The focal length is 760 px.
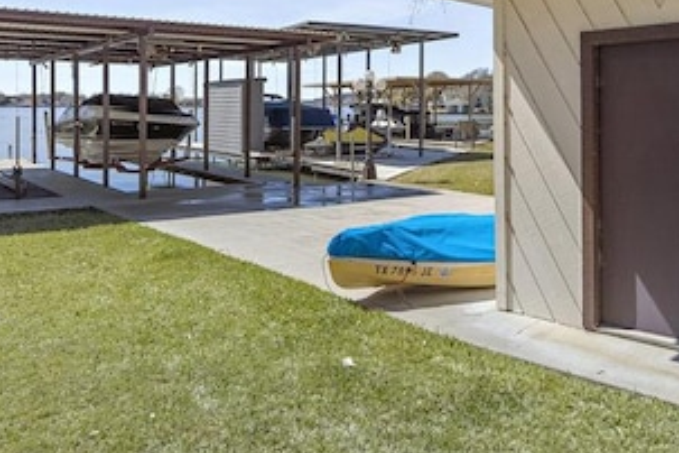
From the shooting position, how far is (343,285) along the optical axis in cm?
563

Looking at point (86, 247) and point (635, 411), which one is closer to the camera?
point (635, 411)

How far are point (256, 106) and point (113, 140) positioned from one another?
478 cm

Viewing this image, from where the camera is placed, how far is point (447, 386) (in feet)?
13.2

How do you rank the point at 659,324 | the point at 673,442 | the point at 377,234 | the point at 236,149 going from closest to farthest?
the point at 673,442 → the point at 659,324 → the point at 377,234 → the point at 236,149

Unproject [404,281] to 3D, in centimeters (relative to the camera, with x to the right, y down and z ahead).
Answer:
(48, 40, 560)

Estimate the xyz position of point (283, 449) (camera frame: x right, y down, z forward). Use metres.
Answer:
(-0.24, 0.96, 3.32)

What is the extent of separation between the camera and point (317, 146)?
848 inches

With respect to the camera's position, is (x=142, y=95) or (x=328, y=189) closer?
(x=142, y=95)

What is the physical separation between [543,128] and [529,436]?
7.36ft

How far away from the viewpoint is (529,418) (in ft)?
11.9

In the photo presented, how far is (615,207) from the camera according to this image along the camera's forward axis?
472 cm

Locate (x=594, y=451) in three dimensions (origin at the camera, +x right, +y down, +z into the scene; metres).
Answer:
(1.08, 0.95, 3.28)

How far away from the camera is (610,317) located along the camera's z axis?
486cm

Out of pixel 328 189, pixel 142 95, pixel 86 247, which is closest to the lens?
pixel 86 247

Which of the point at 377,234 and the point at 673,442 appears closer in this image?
the point at 673,442

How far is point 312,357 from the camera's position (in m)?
4.48

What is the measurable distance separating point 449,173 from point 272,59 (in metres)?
4.38

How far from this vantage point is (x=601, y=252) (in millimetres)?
4829

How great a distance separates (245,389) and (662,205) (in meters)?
2.66

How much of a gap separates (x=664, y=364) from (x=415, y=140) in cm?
2140

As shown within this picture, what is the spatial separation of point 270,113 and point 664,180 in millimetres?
16080

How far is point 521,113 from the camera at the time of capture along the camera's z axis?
508 cm
